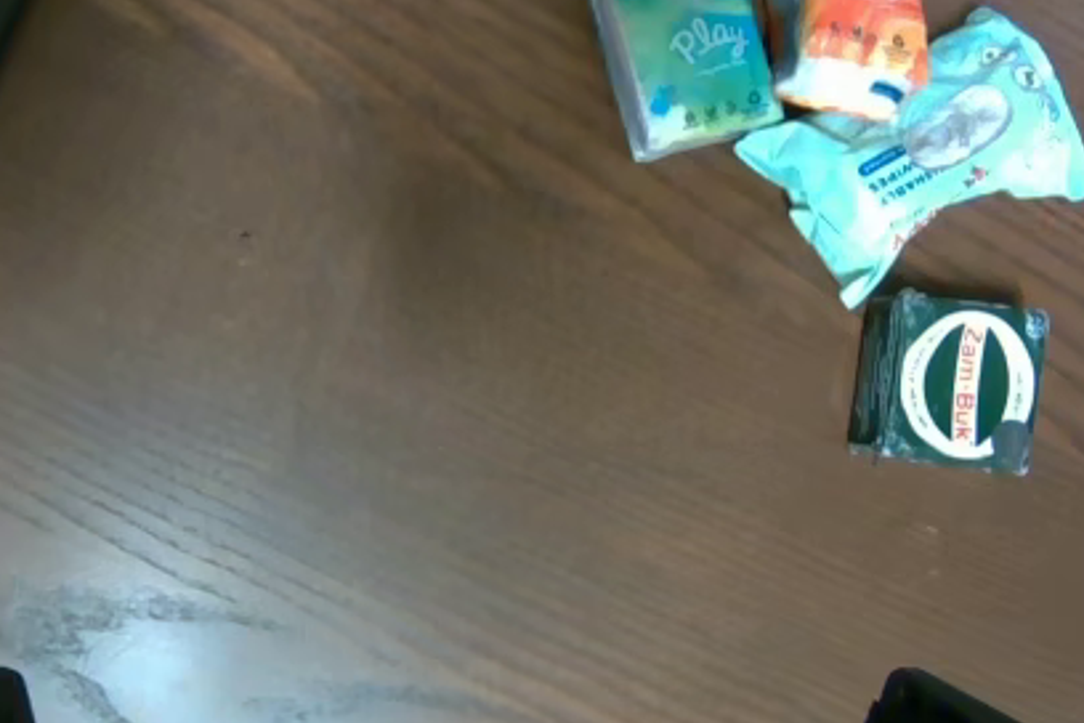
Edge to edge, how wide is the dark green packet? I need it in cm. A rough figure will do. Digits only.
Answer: 6
